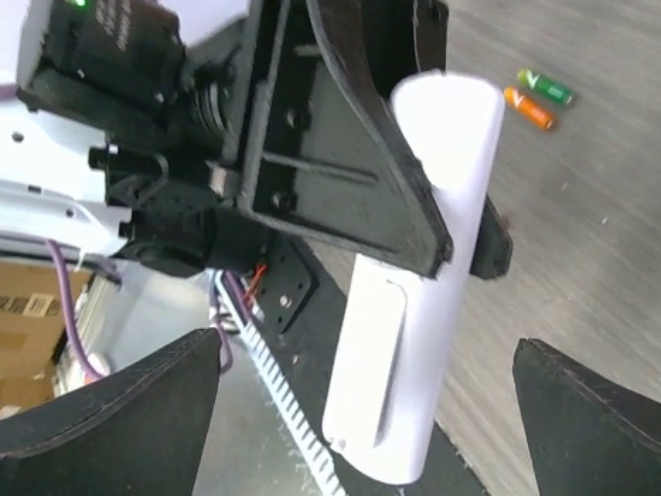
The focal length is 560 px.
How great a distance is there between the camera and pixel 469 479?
13.49 inches

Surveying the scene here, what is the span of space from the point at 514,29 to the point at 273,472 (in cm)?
40.9

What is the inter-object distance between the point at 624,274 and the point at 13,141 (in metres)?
0.331

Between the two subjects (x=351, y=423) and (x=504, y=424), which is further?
(x=504, y=424)

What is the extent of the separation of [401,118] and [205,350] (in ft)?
0.315

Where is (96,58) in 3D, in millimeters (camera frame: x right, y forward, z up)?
(-95, 237, 77)

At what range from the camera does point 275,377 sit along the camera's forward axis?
51.3 centimetres

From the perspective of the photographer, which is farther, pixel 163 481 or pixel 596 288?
pixel 596 288

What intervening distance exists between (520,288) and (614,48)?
152 mm

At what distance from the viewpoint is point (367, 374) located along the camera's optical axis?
0.598 ft

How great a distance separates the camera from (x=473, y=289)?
1.199 ft

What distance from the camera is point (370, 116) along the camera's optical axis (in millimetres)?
175

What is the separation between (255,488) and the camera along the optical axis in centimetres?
50.7

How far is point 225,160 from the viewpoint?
21.7 centimetres

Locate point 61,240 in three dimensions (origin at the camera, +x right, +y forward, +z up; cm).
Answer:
(-19.8, 42.5, 0.5)

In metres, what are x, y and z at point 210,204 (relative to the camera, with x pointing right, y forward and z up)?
(-0.072, 0.346, 0.026)

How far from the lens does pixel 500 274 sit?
174mm

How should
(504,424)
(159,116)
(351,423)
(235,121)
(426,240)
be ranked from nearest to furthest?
(426,240) → (351,423) → (235,121) → (159,116) → (504,424)

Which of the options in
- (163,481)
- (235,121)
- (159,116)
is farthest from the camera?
(159,116)

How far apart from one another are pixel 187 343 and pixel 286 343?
0.382 meters

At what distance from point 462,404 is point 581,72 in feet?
0.730

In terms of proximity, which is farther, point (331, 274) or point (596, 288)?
point (331, 274)

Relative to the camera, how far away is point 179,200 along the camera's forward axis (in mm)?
338
